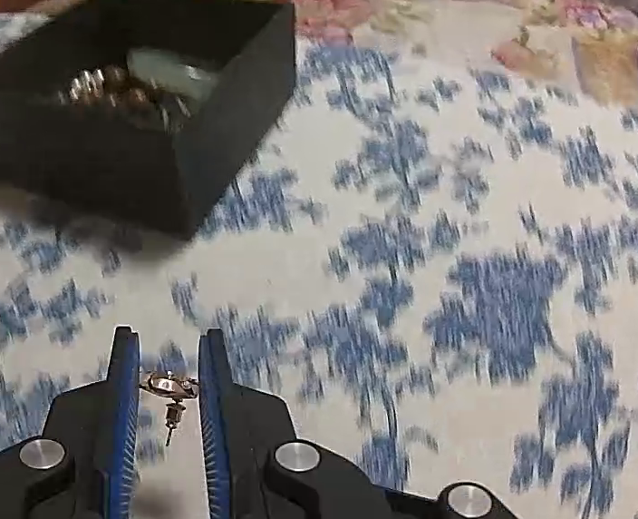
The point at (594, 162) sits two hundred seventy-five millimetres from the camera.
The scene depth at the point at (241, 95) is two hundred thirty millimetres.
Given the point at (51, 67) and the point at (402, 44), the farther one from the lens is the point at (402, 44).
Looking at the point at (579, 163) and the point at (488, 19), the camera sits closer to the point at (579, 163).
The point at (401, 230) appears at a camera distance of two hundred thirty-six millimetres.
